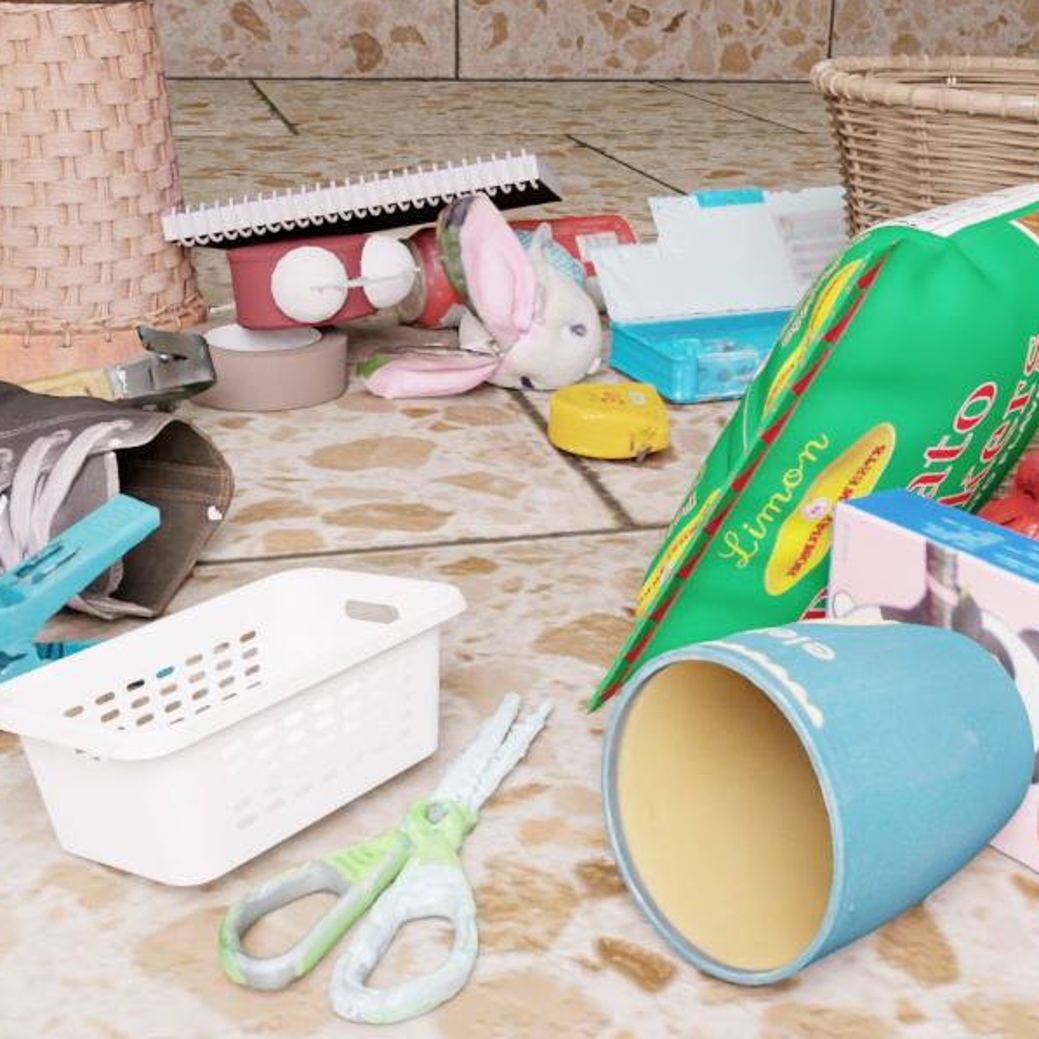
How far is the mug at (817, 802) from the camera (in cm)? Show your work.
Edge pixels: (601, 772), (1035, 772)
Real size across the line of sight: about 12.1 cm
Size in pixels = 1035 - 601 = 434 px
Focal length: about 1590 px
Distance = focal length * real size / size in pixels = 1590 * 12.1 / 434 = 44.3 cm
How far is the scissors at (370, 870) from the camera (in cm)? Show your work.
Edge pixels: (221, 965), (551, 712)
Real size across the line of sight: about 12.2 cm
Size in pixels = sqrt((551 - 221)^2 + (965 - 712)^2) = 416 px
Distance = focal length * real size / size in pixels = 1590 * 12.2 / 416 = 46.6 cm
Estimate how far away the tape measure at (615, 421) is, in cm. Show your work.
Edge pixels: (547, 422), (670, 424)
Real size across the line of sight: about 6.2 cm
Size in pixels = sqrt((670 - 547)^2 + (424 - 422)^2) = 123 px
Distance = focal length * real size / size in pixels = 1590 * 6.2 / 123 = 80.1 cm
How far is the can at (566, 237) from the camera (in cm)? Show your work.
Edge pixels: (411, 254), (636, 239)
Real size across the line of sight: about 15.1 cm
Size in pixels = sqrt((636 - 411)^2 + (254 - 239)^2) = 225 px
Distance = focal length * real size / size in pixels = 1590 * 15.1 / 225 = 106.7 cm
